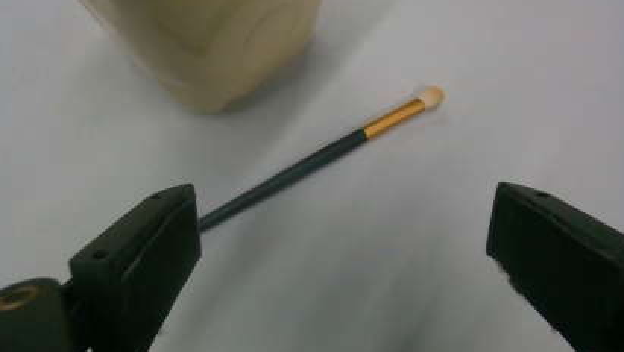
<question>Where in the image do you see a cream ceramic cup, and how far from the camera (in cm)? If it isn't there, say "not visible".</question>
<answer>208,40, 10.0 centimeters</answer>
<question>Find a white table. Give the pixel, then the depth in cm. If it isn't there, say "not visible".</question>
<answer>457,131, 17.4 centimeters</answer>
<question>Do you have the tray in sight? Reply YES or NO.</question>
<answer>NO</answer>
